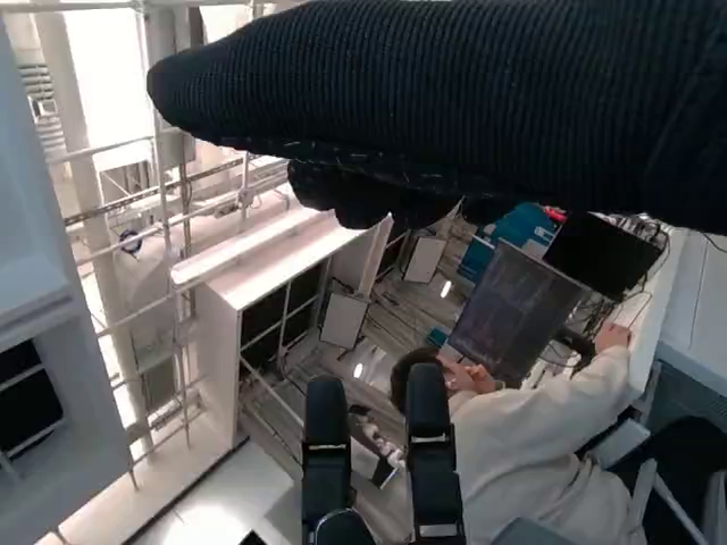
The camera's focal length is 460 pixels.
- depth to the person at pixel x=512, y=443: 809 millimeters
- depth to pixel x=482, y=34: 64 millimeters
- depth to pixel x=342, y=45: 72 millimeters
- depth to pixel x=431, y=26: 68 millimeters
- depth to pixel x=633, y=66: 55 millimeters
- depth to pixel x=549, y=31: 61 millimeters
